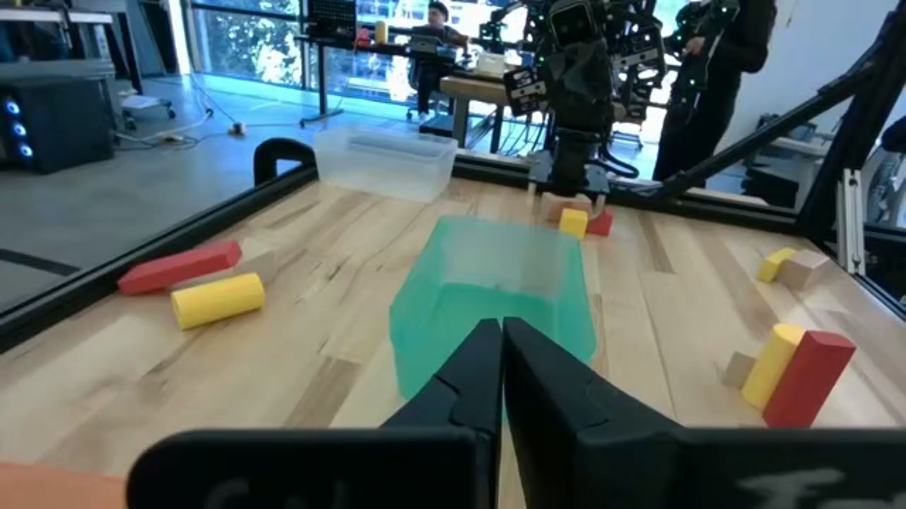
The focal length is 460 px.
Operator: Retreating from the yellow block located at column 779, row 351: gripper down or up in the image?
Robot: up
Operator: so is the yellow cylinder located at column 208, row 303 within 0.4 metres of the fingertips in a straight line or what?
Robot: yep
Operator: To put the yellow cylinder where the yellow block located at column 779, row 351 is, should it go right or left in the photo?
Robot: right
